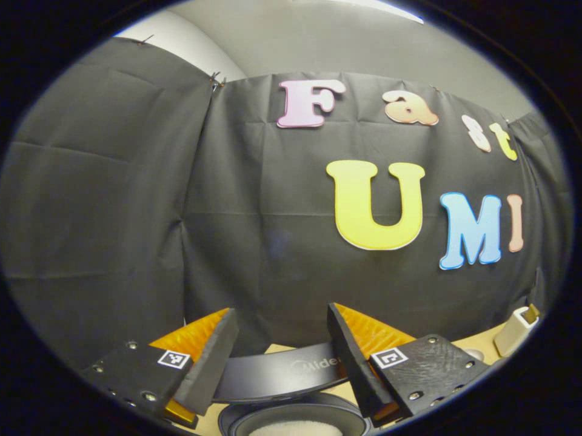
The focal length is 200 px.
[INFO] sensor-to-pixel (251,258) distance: 63 centimeters
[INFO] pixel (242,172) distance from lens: 69 centimeters
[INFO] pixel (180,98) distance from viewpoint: 61 centimeters
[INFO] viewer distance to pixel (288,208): 63 centimeters
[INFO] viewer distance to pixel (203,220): 67 centimeters
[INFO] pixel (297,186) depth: 64 centimeters
